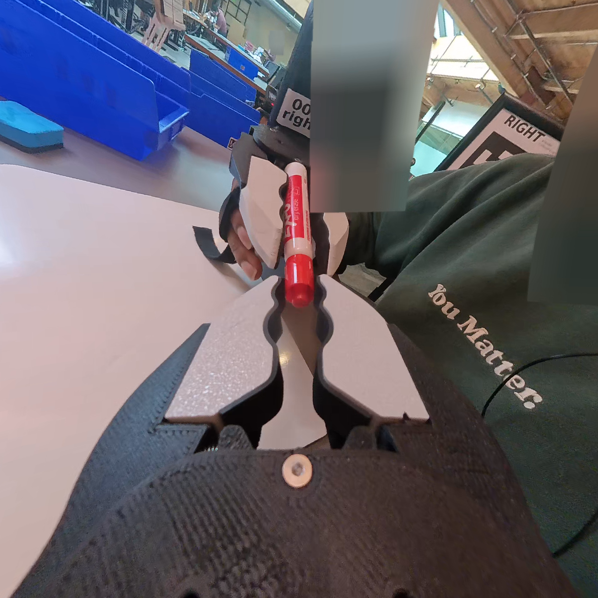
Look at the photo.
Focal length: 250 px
Along the camera's viewing axis, how much farther is the surface at column 137, row 336 than the surface at column 390, row 449?
12.6 cm.
Along the camera's viewing axis, how much farther is the surface at column 465, row 215 than the surface at column 99, row 199?
5.3 cm.
Along the camera's viewing axis, how much farther is the surface at column 231, row 106 than the surface at column 82, row 179?
48.1 cm.
please estimate depth for the surface at column 92, row 61
27.7 cm.
What's the as-the-crow-flies distance from the surface at column 231, row 106 to the surface at column 390, row 449?
95.1 cm.
